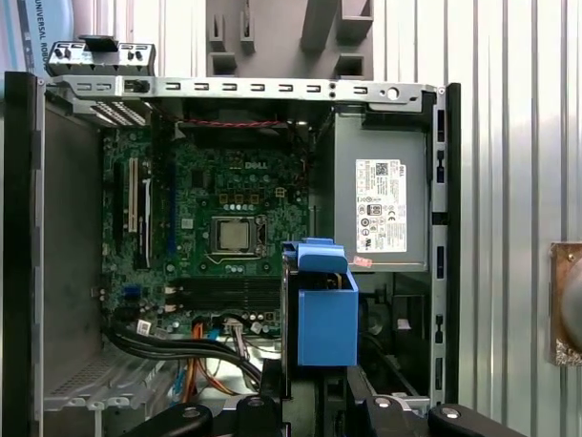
Which is closer to the camera if you compare the spot at pixel (x=174, y=182) and the grey power supply box at pixel (x=381, y=206)? -> The grey power supply box at pixel (x=381, y=206)
Looking at this photo, what's the depth of the spot at pixel (x=336, y=315)? -> 12.2 centimetres
Camera distance of the spot at pixel (x=539, y=76)? -> 49.0 centimetres
Tell me how far it is between the spot at pixel (x=549, y=366) and the grey power supply box at pixel (x=381, y=206). -> 37.0 centimetres
For this image, determine the depth of the spot at pixel (x=549, y=366). -> 48.2 centimetres
How far off is the spot at pixel (x=115, y=171) from the spot at pixel (x=510, y=6)? -> 53.8 centimetres
